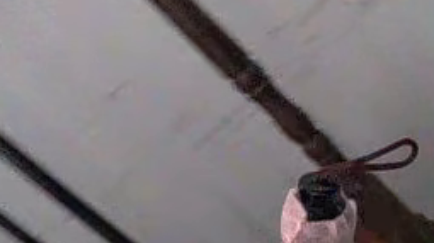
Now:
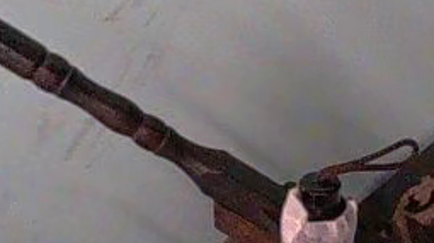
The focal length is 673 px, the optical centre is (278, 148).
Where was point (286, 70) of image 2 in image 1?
[421, 109]
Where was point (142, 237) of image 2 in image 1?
[244, 233]
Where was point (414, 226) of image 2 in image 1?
out of view
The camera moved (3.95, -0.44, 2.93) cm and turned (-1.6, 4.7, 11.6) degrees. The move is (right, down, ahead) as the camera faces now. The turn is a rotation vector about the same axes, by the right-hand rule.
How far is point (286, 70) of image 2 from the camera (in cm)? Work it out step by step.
In image 1: (421, 109)
Lens distortion: small
Without the rotation = (421, 109) rotated by (1.6, -4.7, -11.6) degrees = (352, 69)
Shift in x = 352 - 286 = 66 px
Pixels from centre = 352 - 278 = 74 px
Depth = (focal length * move right - pixels from centre * move ahead) / shift = (673 * 3.95 - 74 * 2.93) / 66 = (2658.35 - 216.82) / 66 = 2441.53 / 66 = 37.0 cm
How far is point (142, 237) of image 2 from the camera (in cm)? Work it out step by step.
In image 1: (244, 233)
Lens distortion: small
Without the rotation = (244, 233) rotated by (1.6, -4.7, -11.6) degrees = (205, 225)
Shift in x = 205 - 142 = 63 px
Pixels from centre = 205 - 278 = -73 px
Depth = (focal length * move right - pixels from centre * move ahead) / shift = (673 * 3.95 - (-73) * 2.93) / 63 = (2658.35 - (-213.89)) / 63 = 2872.24 / 63 = 45.6 cm
